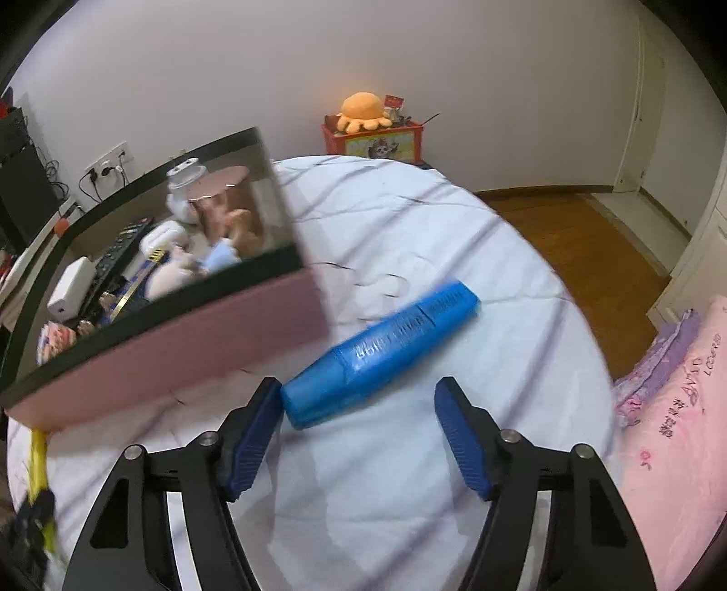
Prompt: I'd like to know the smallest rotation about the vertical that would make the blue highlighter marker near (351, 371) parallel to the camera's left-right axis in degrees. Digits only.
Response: 34

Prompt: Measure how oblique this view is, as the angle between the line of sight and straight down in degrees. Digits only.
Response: 40

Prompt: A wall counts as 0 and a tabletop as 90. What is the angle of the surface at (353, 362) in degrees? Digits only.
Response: 86

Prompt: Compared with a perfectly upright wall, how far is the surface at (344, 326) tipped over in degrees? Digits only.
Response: 90

